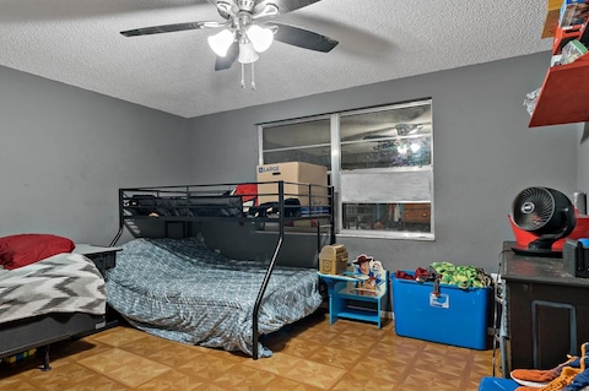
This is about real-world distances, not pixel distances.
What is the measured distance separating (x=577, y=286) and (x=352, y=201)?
2.56 m

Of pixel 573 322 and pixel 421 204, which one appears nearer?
pixel 573 322

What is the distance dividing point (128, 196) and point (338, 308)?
2327 millimetres

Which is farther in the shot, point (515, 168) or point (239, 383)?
point (515, 168)

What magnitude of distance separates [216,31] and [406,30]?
122 cm

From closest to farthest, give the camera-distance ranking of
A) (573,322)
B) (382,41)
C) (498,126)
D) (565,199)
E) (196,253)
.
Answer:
(573,322) → (565,199) → (382,41) → (498,126) → (196,253)

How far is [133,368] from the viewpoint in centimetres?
226

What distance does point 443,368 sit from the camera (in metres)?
2.42

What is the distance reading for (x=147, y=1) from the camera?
194 cm

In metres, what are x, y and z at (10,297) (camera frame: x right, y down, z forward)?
(-1.59, 0.57, 1.95)

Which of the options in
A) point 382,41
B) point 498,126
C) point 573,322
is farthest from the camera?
point 498,126

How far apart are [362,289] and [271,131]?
194cm

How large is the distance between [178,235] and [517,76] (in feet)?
11.7

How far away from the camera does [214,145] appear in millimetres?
4384

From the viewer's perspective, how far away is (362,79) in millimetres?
3384

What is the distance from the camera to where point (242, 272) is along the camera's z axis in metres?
3.46

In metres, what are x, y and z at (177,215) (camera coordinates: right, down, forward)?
(-1.08, 0.18, 3.33)

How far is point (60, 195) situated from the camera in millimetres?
3142

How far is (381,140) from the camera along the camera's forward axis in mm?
3609

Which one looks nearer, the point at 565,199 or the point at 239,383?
the point at 565,199

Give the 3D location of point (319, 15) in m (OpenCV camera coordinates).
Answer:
(0.14, -1.07, 2.20)

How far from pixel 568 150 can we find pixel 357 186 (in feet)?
5.23

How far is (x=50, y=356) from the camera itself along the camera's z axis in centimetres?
243
